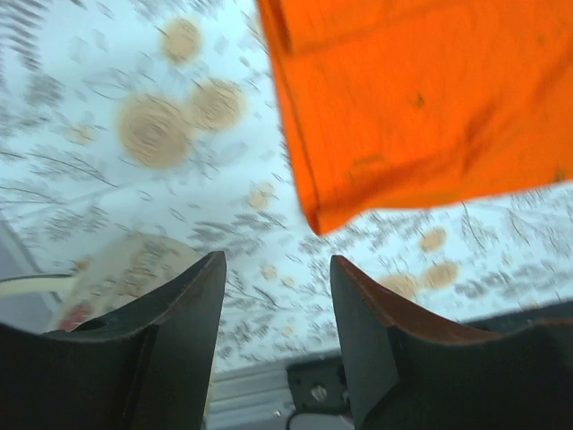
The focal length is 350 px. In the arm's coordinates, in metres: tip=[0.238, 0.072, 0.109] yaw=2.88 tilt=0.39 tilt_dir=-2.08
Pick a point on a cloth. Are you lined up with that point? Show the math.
Cloth: pixel (421, 103)
Spot straight below the gripper: (263, 176)
Gap right in the picture ≈ 0.097 m
Gap up in the picture ≈ 0.047 m
Picture right, in the arm's axes = (cos(yaw), sin(yaw)) = (cos(2.88), sin(2.88)) = (-0.966, 0.259)
Picture up, in the arm's axes = (-sin(yaw), cos(yaw)) = (-0.259, -0.966)
Move = gap right × picture right + gap up × picture up = 0.097 × (-0.966, 0.259) + 0.047 × (-0.259, -0.966) = (-0.106, -0.020) m
Target = tip + move = (0.238, 0.072) + (-0.106, -0.020) = (0.132, 0.052) m
Length of the move = √((-0.106)² + (-0.020)²) = 0.108 m
Lined up (within 0.02 m)? 0.108 ≥ 0.02, so no
